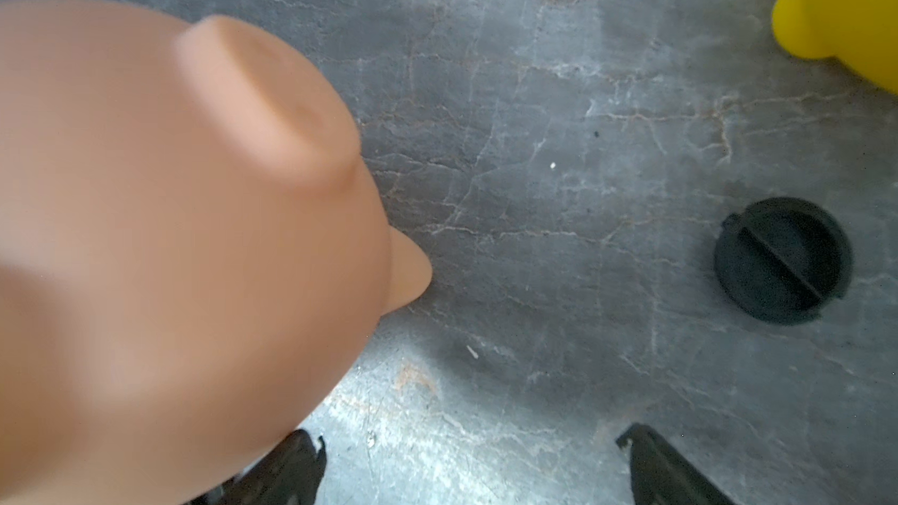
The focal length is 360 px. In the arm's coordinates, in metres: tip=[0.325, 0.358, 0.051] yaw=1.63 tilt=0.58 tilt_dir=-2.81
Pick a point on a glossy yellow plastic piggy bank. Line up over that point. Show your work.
Glossy yellow plastic piggy bank: pixel (884, 4)
Going straight down, the gripper lands at: (489, 397)
Offset right in the picture ≈ 0.097 m
Offset up in the picture ≈ 0.100 m
Picture right, in the arm's axes = (cos(yaw), sin(yaw)) = (cos(1.63), sin(1.63)) = (-0.059, 0.998)
Picture up, in the arm's axes = (-sin(yaw), cos(yaw)) = (-0.998, -0.059)
Move = offset right × picture right + offset up × picture up = 0.097 × (-0.059, 0.998) + 0.100 × (-0.998, -0.059) = (-0.106, 0.091) m
Goal = tip + move = (0.325, 0.358) + (-0.106, 0.091) = (0.219, 0.449) m
Distance to move = √((-0.106)² + 0.091²) = 0.140 m
Already lined up (within 0.02 m)? 0.140 ≥ 0.02, so no
